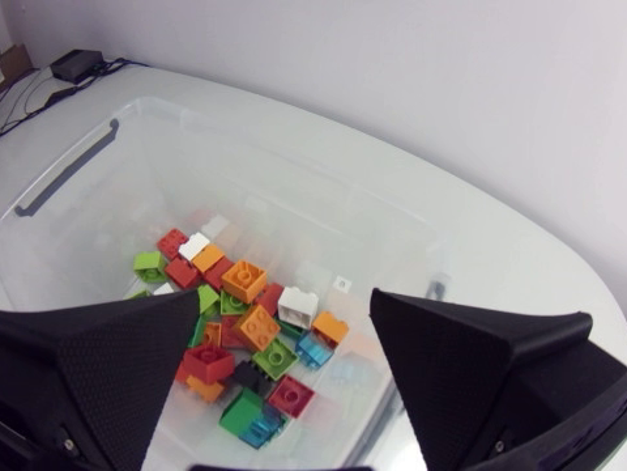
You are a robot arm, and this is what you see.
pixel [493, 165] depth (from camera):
16.2 in
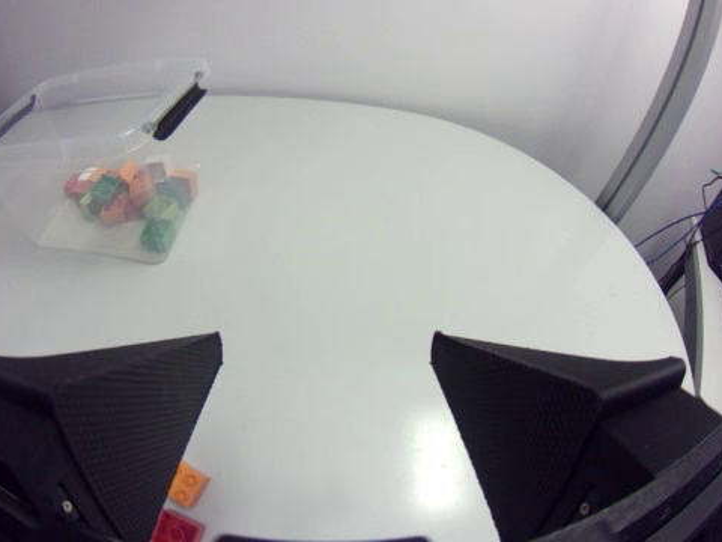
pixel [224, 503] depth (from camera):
8.2 in
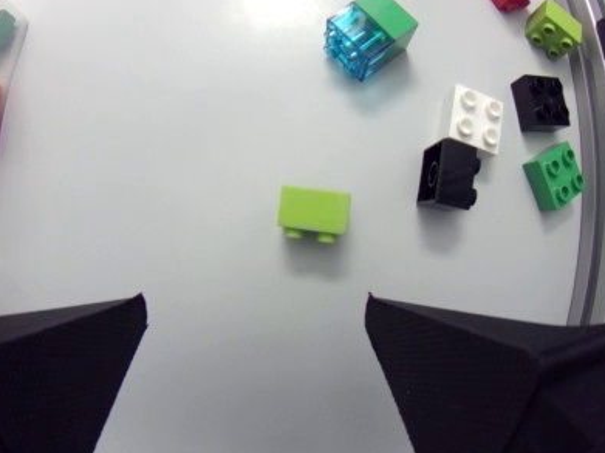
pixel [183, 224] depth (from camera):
7.5 in
